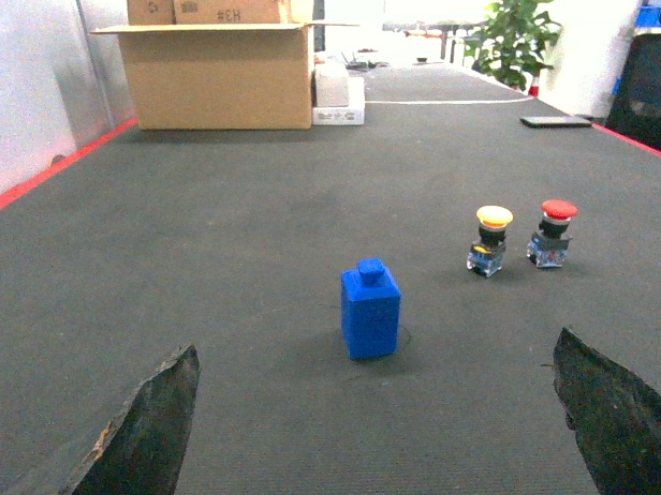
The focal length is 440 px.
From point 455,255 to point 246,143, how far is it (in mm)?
657

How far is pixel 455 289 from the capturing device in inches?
19.49

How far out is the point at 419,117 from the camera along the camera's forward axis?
4.114 ft

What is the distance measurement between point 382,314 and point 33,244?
0.535 meters

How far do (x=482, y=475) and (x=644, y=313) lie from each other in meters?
0.288

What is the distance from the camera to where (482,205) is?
714mm

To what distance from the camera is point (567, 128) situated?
113.8 centimetres

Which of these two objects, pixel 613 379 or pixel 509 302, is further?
pixel 509 302

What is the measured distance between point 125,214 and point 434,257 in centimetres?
49.5

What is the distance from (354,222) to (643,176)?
603 mm

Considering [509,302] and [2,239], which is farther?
[2,239]

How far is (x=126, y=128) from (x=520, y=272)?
3.537 feet

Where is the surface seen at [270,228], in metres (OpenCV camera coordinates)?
(-0.089, -0.028, 0.648)

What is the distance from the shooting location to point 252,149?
100.0 cm

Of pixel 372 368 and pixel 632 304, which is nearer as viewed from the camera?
pixel 372 368

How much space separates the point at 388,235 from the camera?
0.620 meters

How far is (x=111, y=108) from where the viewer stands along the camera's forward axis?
3.855 ft

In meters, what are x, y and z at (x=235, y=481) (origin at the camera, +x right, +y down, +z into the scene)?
(-0.068, 0.167, 0.301)

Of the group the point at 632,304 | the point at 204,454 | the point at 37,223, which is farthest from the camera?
the point at 37,223

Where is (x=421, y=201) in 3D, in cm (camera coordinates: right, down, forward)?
(15.3, -7.7, 73.1)

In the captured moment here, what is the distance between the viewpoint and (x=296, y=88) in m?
1.086

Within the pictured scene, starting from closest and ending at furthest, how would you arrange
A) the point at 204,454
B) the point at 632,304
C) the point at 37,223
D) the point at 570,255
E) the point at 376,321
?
the point at 204,454 < the point at 376,321 < the point at 632,304 < the point at 570,255 < the point at 37,223

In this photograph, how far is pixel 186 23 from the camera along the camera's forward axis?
104.7cm
